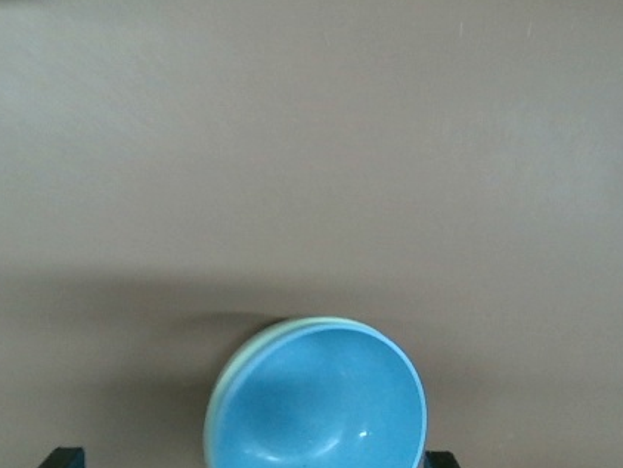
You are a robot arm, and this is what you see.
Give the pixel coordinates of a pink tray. not visible
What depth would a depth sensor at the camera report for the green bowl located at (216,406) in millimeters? 326
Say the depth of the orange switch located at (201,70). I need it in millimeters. not found
